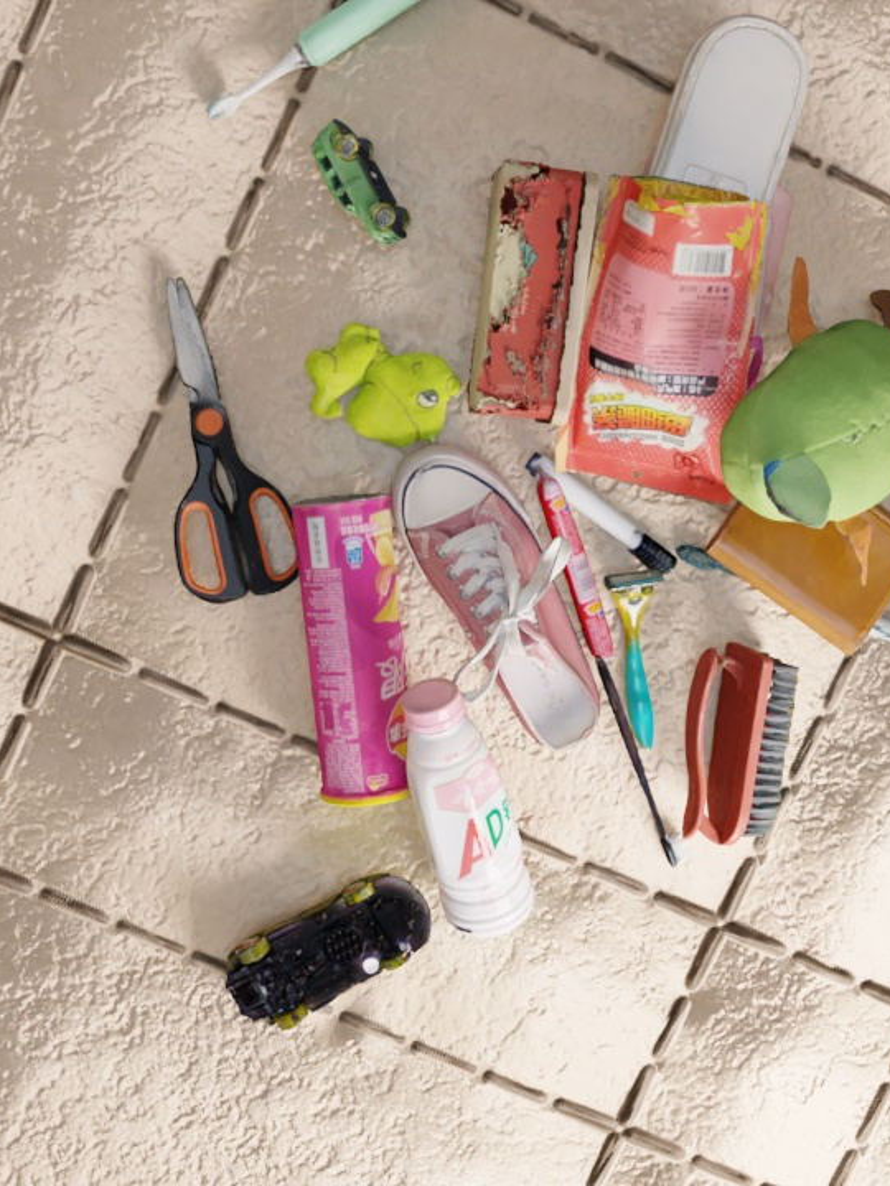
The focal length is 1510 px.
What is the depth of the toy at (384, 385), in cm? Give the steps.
Edges: (307, 355), (445, 417)
True size across the view: about 10.5 cm
Apparent size = sqrt((445 - 307)^2 + (417 - 355)^2) = 151 px
Depth = focal length * true size / apparent size = 1510 * 10.5 / 151 = 105.0 cm
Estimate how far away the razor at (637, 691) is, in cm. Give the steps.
Edges: (648, 570), (640, 745)
True size across the view: about 12.7 cm
Apparent size = sqrt((648 - 640)^2 + (745 - 570)^2) = 175 px
Depth = focal length * true size / apparent size = 1510 * 12.7 / 175 = 109.6 cm
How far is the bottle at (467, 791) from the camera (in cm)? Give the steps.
Edges: (426, 679), (500, 935)
True size across the view: about 18.3 cm
Apparent size = sqrt((500 - 426)^2 + (935 - 679)^2) = 266 px
Depth = focal length * true size / apparent size = 1510 * 18.3 / 266 = 103.9 cm
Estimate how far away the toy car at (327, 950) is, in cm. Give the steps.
Edges: (235, 1003), (423, 895)
True size across the view: about 15.6 cm
Apparent size = sqrt((423 - 235)^2 + (1003 - 895)^2) = 217 px
Depth = focal length * true size / apparent size = 1510 * 15.6 / 217 = 108.6 cm
